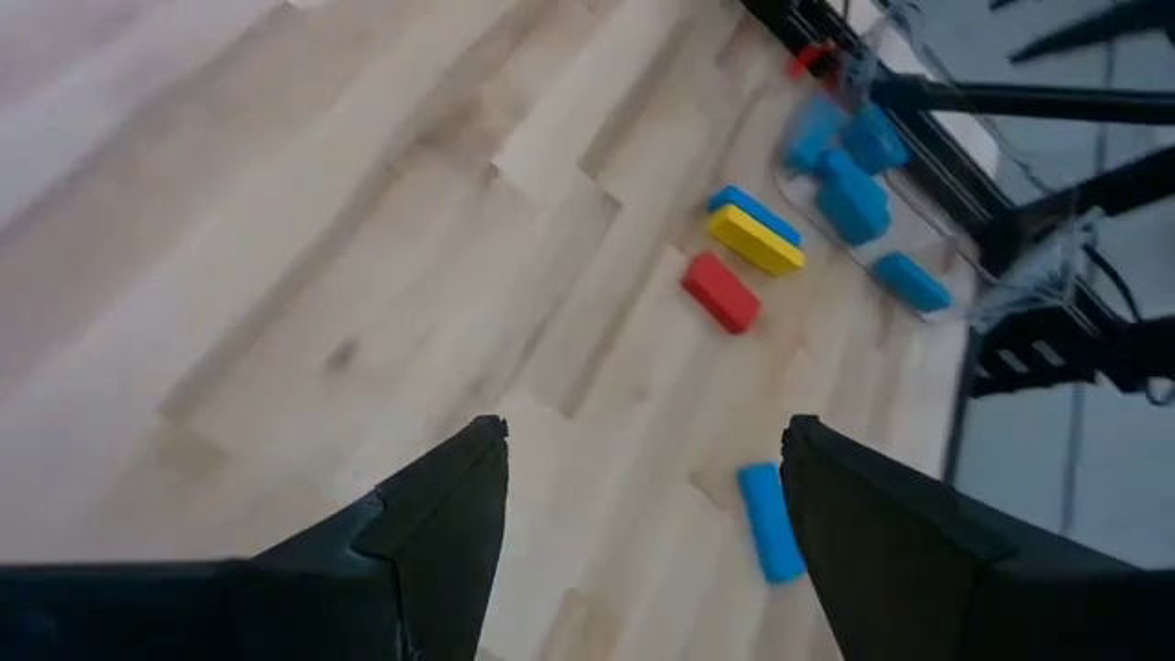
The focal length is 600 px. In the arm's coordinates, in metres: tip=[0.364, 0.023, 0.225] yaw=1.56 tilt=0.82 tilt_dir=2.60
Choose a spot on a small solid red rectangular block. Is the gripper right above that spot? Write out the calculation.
Small solid red rectangular block: at (711, 281)
Where the gripper would land: (397, 507)
Error right in the image ≈ 0.198 m
Error up in the image ≈ 0.159 m
Image right, in the arm's axes = (cos(yaw), sin(yaw)) = (cos(1.56), sin(1.56)) = (0.011, 1.000)
Image up, in the arm's axes = (-sin(yaw), cos(yaw)) = (-1.000, 0.011)
Move = error right · image right + error up · image up = 0.198 · (0.011, 1.000) + 0.159 · (-1.000, 0.011) = (-0.157, 0.200) m
New position = tip + move = (0.364, 0.023) + (-0.157, 0.200) = (0.207, 0.223) m
Distance to move = √((-0.157)² + 0.200²) = 0.254 m
Lined up (within 0.02 m)? 0.254 ≥ 0.02, so no
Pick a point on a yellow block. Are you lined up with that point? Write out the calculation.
Yellow block: at (737, 228)
Where the gripper would land: (397, 507)
Error right in the image ≈ 0.219 m
Error up in the image ≈ 0.202 m
Image right, in the arm's axes = (cos(yaw), sin(yaw)) = (cos(1.56), sin(1.56)) = (0.011, 1.000)
Image up, in the arm's axes = (-sin(yaw), cos(yaw)) = (-1.000, 0.011)
Move = error right · image right + error up · image up = 0.219 · (0.011, 1.000) + 0.202 · (-1.000, 0.011) = (-0.200, 0.221) m
New position = tip + move = (0.364, 0.023) + (-0.200, 0.221) = (0.164, 0.244) m
Distance to move = √((-0.200)² + 0.221²) = 0.298 m
Lined up (within 0.02 m)? 0.298 ≥ 0.02, so no
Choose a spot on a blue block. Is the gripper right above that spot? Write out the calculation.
Blue block: at (760, 487)
Where the gripper would land: (397, 507)
Error right in the image ≈ 0.233 m
Error up in the image ≈ 0.018 m
Image right, in the arm's axes = (cos(yaw), sin(yaw)) = (cos(1.56), sin(1.56)) = (0.011, 1.000)
Image up, in the arm's axes = (-sin(yaw), cos(yaw)) = (-1.000, 0.011)
Move = error right · image right + error up · image up = 0.233 · (0.011, 1.000) + 0.018 · (-1.000, 0.011) = (-0.015, 0.233) m
New position = tip + move = (0.364, 0.023) + (-0.015, 0.233) = (0.349, 0.256) m
Distance to move = √((-0.015)² + 0.233²) = 0.233 m
Lined up (within 0.02 m)? 0.233 ≥ 0.02, so no
